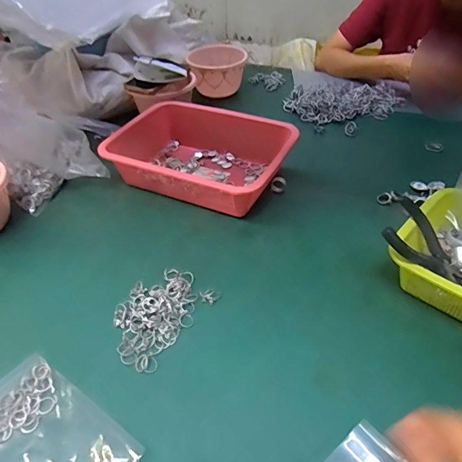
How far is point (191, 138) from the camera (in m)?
0.68
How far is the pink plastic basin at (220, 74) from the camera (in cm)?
98.9
